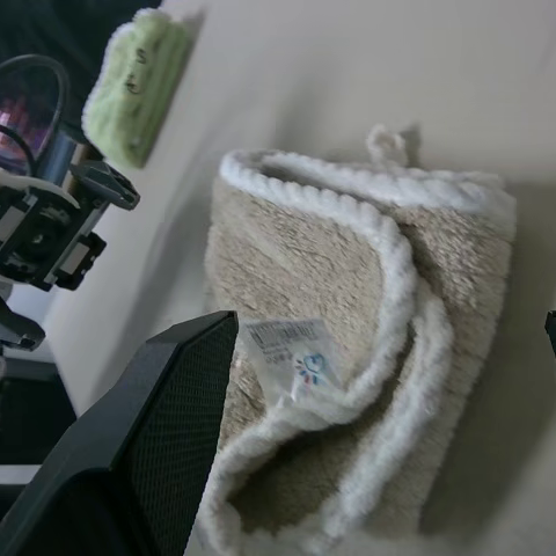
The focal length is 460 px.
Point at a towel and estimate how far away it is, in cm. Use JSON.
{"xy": [423, 321], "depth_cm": 12.0}
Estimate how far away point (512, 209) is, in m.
0.129
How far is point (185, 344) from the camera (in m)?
0.075
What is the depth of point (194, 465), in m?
0.073
